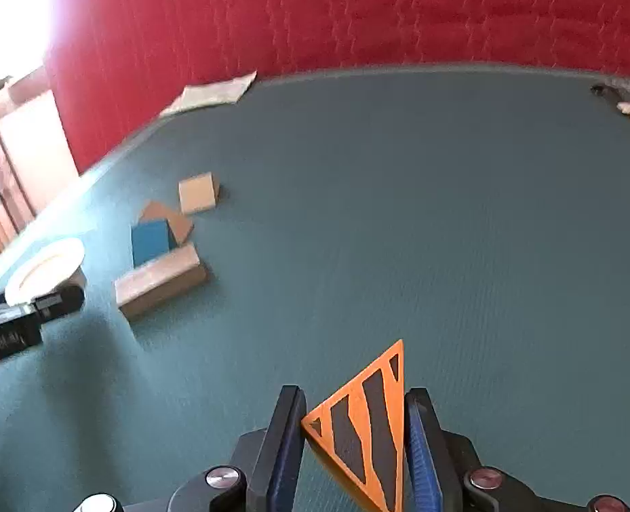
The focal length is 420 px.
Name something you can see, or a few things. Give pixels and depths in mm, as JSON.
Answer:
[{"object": "orange triangular block", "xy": [367, 441], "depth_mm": 106}, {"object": "teal counter", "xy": [486, 237], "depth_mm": 230}]

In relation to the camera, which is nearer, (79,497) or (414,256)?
(79,497)

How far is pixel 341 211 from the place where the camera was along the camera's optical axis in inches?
11.10

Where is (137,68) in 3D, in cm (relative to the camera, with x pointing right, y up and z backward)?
(-35.9, 37.8, -72.2)

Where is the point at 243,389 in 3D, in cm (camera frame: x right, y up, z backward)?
(-3.4, -6.1, -18.3)

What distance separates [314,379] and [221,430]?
0.047m

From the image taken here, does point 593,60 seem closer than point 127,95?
Yes

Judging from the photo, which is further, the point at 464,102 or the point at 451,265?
the point at 464,102

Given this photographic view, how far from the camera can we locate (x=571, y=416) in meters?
0.134

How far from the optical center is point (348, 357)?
0.609 feet

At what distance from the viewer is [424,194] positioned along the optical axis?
0.911 feet

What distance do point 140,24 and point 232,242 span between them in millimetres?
647

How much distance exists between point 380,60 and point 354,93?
0.145 metres

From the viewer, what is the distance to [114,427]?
0.585 ft

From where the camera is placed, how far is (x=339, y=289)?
222 millimetres

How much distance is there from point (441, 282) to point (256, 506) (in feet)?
0.540

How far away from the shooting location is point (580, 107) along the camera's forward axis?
0.361 meters

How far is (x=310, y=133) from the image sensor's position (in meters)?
0.408
